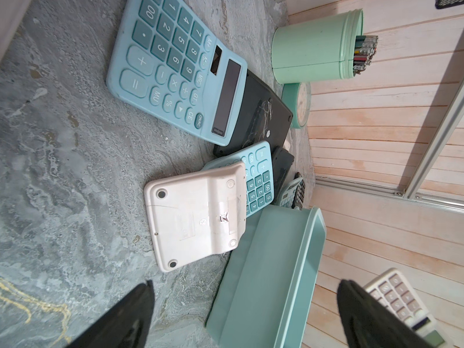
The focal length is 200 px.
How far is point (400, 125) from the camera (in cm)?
60.2
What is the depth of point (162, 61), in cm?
19.6
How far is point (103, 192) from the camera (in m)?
0.18
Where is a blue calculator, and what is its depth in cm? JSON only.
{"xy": [176, 73], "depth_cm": 20.8}
